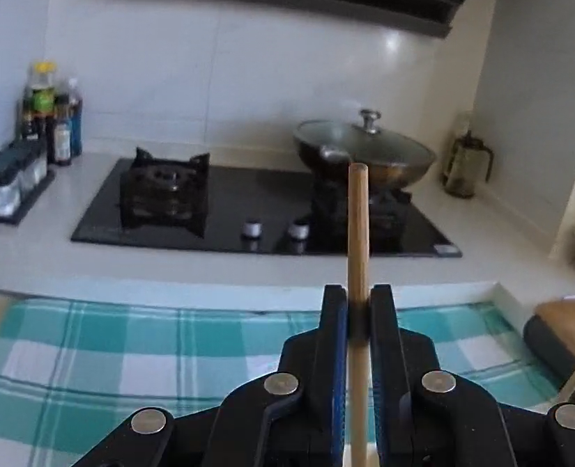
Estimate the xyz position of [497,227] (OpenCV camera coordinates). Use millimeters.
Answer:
(518, -8, 977)

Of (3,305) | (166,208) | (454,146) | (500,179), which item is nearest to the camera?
(3,305)

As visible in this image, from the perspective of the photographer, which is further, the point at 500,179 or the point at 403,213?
the point at 500,179

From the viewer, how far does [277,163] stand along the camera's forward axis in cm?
115.8

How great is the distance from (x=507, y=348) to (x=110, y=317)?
636mm

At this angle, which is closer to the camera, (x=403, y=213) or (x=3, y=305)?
(x=3, y=305)

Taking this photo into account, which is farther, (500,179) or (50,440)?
(500,179)

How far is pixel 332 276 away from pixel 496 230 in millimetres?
502

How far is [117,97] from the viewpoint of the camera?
1018mm

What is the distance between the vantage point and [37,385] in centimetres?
46.5

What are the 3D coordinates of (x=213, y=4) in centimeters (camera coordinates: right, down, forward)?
(-20.1, -55.9, 95.3)

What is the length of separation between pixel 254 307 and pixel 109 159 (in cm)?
61.7

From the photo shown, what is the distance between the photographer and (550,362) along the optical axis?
0.566 m

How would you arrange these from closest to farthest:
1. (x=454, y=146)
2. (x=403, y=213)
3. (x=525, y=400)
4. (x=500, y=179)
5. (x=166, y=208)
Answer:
1. (x=525, y=400)
2. (x=166, y=208)
3. (x=403, y=213)
4. (x=500, y=179)
5. (x=454, y=146)

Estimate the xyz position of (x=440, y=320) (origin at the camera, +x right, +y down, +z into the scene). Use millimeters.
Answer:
(257, 154, 698)

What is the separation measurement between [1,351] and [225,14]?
0.889 m

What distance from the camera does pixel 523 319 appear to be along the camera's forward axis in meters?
0.655

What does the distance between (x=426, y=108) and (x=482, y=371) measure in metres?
0.819

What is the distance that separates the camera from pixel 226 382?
21.33 inches

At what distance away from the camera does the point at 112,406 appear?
471 millimetres

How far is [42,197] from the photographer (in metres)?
0.790

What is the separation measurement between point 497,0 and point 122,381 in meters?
1.300

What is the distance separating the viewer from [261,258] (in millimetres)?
728
